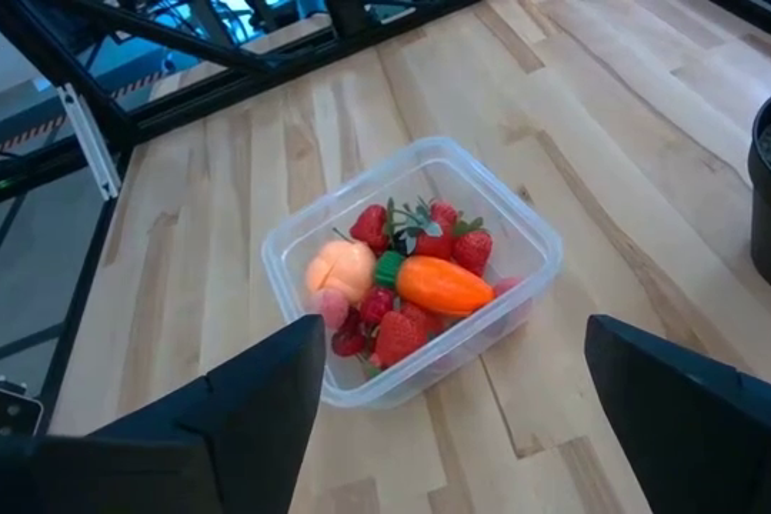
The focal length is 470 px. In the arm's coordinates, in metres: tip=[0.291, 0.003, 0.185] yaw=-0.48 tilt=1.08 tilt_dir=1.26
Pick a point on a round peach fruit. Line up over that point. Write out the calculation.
Round peach fruit: at (339, 269)
Going straight down, the gripper lands at: (550, 509)
Offset right in the image ≈ -0.123 m
Offset up in the image ≈ 0.156 m
Image right, in the arm's axes = (cos(yaw), sin(yaw)) = (cos(-0.48), sin(-0.48)) = (0.887, -0.462)
Image up, in the arm's axes = (-sin(yaw), cos(yaw)) = (0.462, 0.887)
Move = offset right · image right + offset up · image up = -0.123 · (0.887, -0.462) + 0.156 · (0.462, 0.887) = (-0.037, 0.195) m
Target = tip + move = (0.291, 0.003) + (-0.037, 0.195) = (0.254, 0.198) m
Length of the move = √((-0.037)² + 0.195²) = 0.198 m
Lined up before moving (within 0.02 m)? 0.198 ≥ 0.02, so no
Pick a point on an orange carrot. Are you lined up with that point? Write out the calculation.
Orange carrot: at (441, 283)
Going straight down, the gripper lands at: (550, 509)
Offset right in the image ≈ -0.049 m
Offset up in the image ≈ 0.135 m
Image right, in the arm's axes = (cos(yaw), sin(yaw)) = (cos(-0.48), sin(-0.48)) = (0.887, -0.462)
Image up, in the arm's axes = (-sin(yaw), cos(yaw)) = (0.462, 0.887)
Move = offset right · image right + offset up · image up = -0.049 · (0.887, -0.462) + 0.135 · (0.462, 0.887) = (0.019, 0.142) m
Target = tip + move = (0.291, 0.003) + (0.019, 0.142) = (0.310, 0.145) m
Length of the move = √(0.019² + 0.142²) = 0.143 m
Lined up (within 0.02 m)? 0.143 ≥ 0.02, so no
